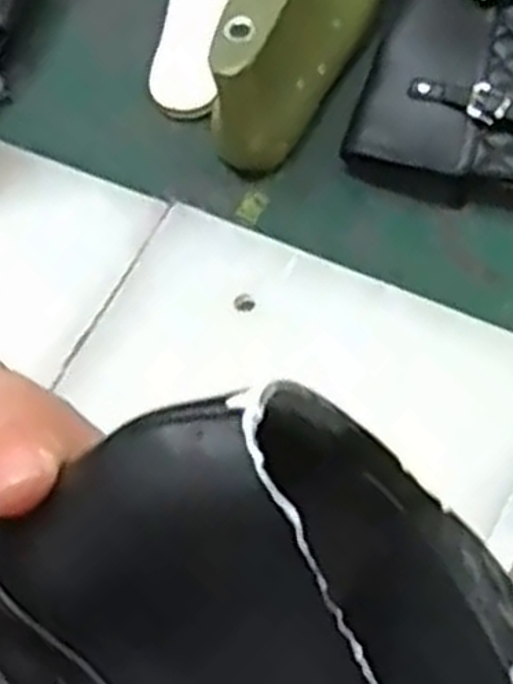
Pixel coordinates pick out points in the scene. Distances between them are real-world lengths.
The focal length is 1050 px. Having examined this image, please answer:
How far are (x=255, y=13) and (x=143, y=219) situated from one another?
0.118 metres

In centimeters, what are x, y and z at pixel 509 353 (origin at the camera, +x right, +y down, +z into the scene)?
(11.1, 0.5, 45.8)

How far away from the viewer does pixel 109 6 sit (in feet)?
2.100

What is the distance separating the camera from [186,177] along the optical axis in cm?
58.1

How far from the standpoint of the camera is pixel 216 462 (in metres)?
0.203

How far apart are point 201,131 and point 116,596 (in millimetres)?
425

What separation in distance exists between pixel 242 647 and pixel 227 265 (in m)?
0.308

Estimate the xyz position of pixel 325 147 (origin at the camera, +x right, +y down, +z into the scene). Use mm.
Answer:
(38, -108, 583)

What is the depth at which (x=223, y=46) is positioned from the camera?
517 millimetres

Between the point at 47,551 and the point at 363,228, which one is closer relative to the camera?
the point at 47,551

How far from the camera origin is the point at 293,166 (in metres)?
0.580

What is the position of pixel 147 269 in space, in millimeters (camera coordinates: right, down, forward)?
(-52, -34, 501)

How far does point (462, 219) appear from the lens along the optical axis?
1.805ft

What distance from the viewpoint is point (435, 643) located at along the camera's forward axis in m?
0.261

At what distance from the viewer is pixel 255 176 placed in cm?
57.9

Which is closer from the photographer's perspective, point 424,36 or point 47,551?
point 47,551

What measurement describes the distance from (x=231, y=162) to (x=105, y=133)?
0.262ft

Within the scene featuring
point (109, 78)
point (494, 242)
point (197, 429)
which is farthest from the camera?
point (109, 78)

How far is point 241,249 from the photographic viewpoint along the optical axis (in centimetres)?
50.1

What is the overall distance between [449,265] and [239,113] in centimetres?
13.4

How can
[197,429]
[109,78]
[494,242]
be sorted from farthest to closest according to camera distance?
[109,78]
[494,242]
[197,429]

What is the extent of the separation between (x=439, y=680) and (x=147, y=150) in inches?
15.63
